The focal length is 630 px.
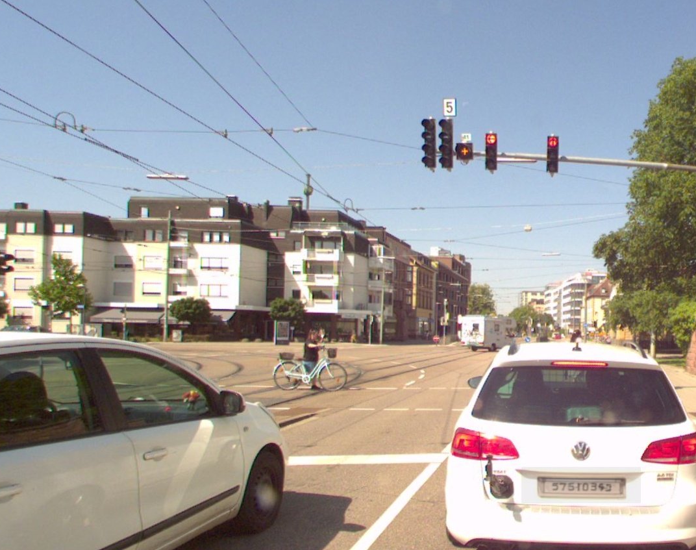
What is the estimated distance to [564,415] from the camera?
11.6 feet

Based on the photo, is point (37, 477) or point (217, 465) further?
point (217, 465)

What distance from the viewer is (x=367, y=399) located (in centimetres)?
1447

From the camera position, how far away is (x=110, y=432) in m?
3.73

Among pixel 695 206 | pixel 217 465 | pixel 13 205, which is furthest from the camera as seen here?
pixel 13 205

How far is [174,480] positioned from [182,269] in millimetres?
70799

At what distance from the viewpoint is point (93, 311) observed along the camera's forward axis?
247ft

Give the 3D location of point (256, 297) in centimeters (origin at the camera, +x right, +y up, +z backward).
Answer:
(-874, -266, -7610)

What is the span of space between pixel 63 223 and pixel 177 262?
10291 mm

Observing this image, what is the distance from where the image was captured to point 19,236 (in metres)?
75.2

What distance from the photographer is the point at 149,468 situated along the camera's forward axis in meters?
3.93

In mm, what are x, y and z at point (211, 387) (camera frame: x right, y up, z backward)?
(-857, -785, -4838)

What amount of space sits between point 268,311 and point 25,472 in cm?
7138

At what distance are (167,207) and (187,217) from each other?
255 cm

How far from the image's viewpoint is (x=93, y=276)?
75.5 m

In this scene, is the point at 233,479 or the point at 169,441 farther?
the point at 233,479

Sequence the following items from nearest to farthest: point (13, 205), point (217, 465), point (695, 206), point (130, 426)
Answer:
point (130, 426)
point (217, 465)
point (695, 206)
point (13, 205)

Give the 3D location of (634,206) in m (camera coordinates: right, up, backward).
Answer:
(12.35, 3.11, -25.52)

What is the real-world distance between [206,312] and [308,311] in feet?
34.6

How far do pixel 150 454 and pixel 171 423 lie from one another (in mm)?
293

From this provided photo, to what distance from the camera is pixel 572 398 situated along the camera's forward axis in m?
3.70

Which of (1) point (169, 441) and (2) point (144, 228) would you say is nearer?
(1) point (169, 441)

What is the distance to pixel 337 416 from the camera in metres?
11.8
